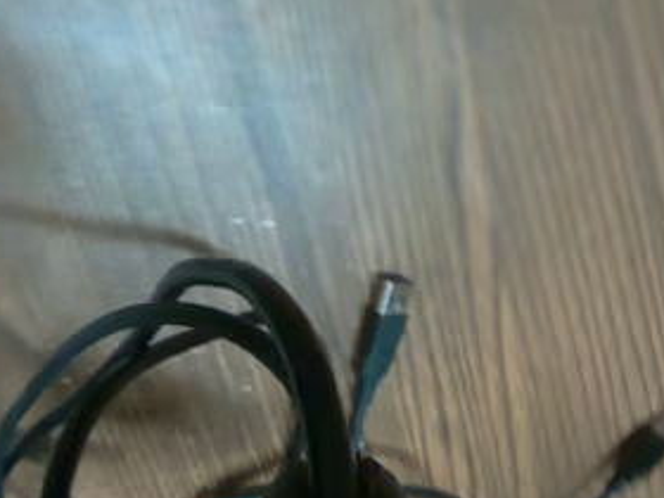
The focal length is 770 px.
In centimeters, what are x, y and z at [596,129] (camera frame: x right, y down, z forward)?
(10.4, -4.7, 29.9)

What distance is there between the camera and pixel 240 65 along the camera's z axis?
0.23 metres

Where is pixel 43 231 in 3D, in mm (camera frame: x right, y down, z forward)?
(-84, -5, 225)

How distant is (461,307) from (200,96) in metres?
0.13

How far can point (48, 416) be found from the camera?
0.797 ft

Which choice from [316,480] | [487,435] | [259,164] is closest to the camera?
[316,480]

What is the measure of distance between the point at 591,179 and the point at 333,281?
4.57 inches

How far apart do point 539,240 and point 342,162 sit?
95 mm

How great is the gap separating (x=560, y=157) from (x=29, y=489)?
221 mm

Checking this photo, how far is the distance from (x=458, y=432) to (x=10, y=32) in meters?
0.22

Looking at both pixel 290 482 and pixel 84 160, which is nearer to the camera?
pixel 290 482

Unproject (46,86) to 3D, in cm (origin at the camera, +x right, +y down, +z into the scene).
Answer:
(-7.9, -4.5, 21.3)

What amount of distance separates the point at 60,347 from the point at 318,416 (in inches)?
6.68

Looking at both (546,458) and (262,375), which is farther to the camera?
(546,458)

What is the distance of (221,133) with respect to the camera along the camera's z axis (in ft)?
0.78

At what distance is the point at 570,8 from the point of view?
0.28 metres

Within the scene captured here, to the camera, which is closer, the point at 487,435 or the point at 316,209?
the point at 316,209

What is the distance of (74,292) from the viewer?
0.23 metres

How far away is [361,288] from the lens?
0.908ft

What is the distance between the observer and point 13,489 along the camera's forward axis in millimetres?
246

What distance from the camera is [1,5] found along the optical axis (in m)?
0.20

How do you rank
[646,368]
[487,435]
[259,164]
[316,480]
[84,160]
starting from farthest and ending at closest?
1. [646,368]
2. [487,435]
3. [259,164]
4. [84,160]
5. [316,480]

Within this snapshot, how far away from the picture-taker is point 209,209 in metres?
0.24
